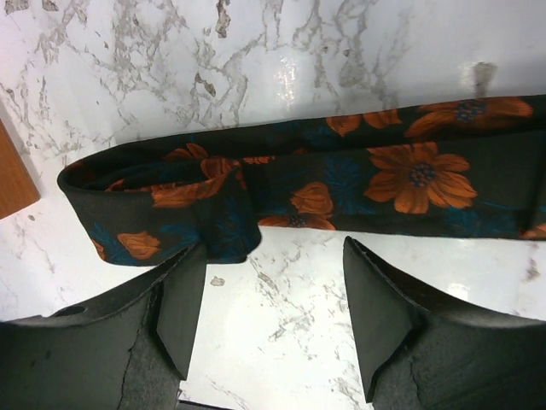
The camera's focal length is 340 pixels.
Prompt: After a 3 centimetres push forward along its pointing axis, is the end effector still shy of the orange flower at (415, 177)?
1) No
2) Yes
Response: 1

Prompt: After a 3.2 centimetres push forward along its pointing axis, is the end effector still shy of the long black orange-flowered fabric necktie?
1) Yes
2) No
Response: 2

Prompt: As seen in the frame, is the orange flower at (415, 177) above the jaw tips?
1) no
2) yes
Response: 2

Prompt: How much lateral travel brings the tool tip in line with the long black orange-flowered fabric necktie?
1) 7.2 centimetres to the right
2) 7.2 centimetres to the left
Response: 1

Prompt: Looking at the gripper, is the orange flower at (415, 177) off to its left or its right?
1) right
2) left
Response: 1

